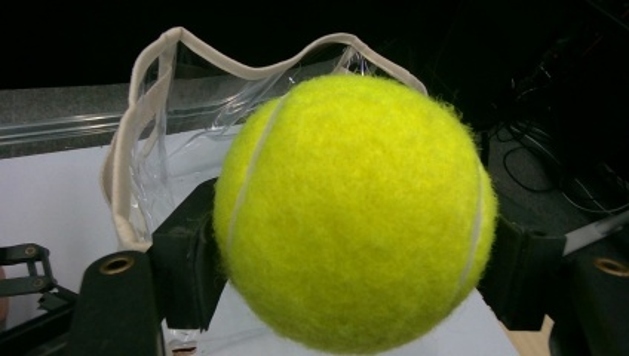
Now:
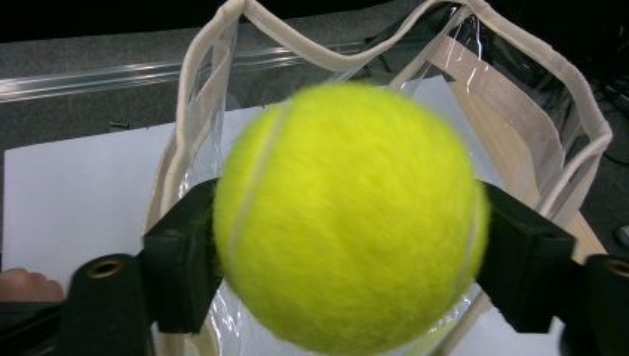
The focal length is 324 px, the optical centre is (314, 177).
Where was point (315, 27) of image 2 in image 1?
hidden
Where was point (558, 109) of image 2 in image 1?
hidden
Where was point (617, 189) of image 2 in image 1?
[533, 212]
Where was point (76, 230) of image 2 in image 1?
[28, 232]
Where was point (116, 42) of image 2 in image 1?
[68, 94]
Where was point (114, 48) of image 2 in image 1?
[66, 100]
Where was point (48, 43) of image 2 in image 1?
out of view
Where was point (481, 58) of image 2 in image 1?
hidden
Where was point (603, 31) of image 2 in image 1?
[499, 84]
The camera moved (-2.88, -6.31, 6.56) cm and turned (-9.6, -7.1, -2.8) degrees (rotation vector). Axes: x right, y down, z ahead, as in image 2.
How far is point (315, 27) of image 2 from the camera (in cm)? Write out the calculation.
Same point in image 1: hidden, so can't triangulate
Estimated depth: about 118.3 cm
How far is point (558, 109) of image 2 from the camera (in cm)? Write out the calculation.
Same point in image 1: hidden, so can't triangulate
Estimated depth: about 23.0 cm
